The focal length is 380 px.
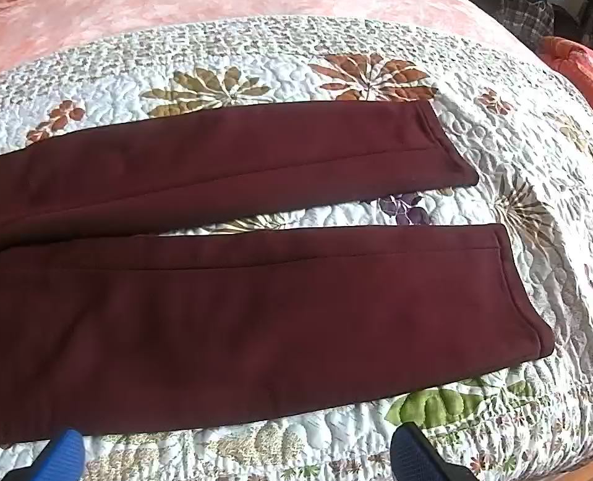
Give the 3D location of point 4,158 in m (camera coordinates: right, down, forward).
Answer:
(-0.330, -0.117, 0.341)

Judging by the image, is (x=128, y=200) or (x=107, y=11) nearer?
(x=128, y=200)

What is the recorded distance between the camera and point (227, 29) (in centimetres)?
53.2

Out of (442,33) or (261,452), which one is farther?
(442,33)

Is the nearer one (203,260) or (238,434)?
(238,434)

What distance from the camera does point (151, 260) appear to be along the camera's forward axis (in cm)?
27.7

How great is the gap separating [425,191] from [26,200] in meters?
0.388

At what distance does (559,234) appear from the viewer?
13.26 inches

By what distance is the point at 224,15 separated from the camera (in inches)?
22.58

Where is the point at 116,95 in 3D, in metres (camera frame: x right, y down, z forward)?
(-0.215, -0.195, 0.416)

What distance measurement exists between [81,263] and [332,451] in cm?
23.8

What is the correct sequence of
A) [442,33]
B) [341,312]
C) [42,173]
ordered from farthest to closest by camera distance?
[442,33] → [42,173] → [341,312]

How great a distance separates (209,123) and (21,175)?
0.210 meters

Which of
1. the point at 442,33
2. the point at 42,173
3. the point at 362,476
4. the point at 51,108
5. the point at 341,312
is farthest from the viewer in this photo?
the point at 442,33

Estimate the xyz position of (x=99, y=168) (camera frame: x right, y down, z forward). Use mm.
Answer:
(-186, -77, 329)

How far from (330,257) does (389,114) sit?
218mm

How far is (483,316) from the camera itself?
0.911 feet

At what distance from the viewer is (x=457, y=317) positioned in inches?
10.78

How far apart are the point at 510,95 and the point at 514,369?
0.458 metres

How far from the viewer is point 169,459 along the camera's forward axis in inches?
8.14

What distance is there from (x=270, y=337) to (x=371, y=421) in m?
0.091

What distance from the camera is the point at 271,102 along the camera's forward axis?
413mm

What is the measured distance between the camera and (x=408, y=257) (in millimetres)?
301
